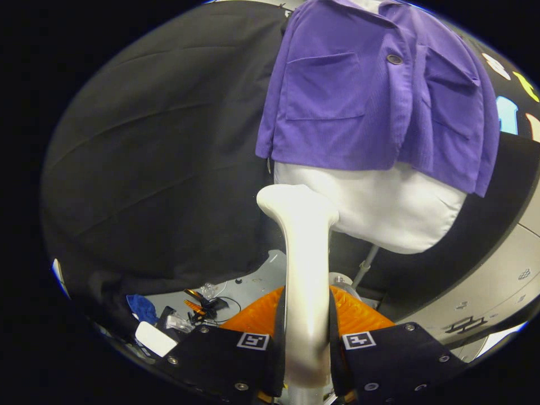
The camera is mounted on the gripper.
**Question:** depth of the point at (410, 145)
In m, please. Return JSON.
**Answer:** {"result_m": 0.143}

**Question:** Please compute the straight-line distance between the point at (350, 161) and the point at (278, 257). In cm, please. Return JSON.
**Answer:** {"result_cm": 129.2}

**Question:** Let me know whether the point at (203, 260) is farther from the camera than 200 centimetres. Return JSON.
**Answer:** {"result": false}

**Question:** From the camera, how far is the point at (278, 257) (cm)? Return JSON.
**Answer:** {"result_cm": 137.8}

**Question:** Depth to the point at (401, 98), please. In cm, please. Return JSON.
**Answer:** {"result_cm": 12.0}

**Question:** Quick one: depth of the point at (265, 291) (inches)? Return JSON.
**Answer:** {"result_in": 46.9}

